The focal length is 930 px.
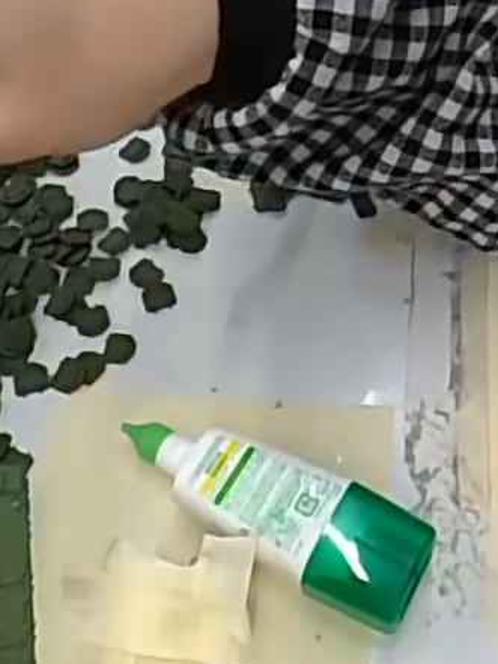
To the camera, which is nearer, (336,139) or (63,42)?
(63,42)

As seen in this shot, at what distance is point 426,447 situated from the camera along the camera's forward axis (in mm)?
302

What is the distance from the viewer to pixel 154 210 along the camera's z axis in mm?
348

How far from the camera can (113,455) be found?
0.309 metres

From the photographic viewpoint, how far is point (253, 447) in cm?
28.4

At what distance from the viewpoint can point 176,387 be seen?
12.59 inches

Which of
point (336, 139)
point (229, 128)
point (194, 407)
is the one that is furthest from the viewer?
point (194, 407)

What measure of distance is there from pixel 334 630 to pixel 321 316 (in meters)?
0.103

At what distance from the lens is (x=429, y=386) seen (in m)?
0.312

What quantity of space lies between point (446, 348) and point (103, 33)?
0.161 m

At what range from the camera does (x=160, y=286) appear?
337 mm

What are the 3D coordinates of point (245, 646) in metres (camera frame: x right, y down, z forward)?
(0.000, 0.078, 0.246)

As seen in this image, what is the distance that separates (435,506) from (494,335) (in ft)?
0.206

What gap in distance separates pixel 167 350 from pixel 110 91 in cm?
11.6

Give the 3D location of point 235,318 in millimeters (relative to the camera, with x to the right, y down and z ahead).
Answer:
(-4, -5, 330)

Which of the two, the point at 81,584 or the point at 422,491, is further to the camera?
the point at 422,491

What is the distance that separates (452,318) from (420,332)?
1.3 cm

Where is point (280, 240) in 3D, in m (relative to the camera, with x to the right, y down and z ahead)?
(0.012, -0.034, 0.346)

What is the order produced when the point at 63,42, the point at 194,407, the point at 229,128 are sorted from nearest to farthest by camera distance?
the point at 63,42 → the point at 229,128 → the point at 194,407

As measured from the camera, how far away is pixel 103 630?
254mm

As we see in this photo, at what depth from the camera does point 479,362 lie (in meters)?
0.313

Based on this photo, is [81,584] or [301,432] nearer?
[81,584]

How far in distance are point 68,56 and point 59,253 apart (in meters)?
0.129
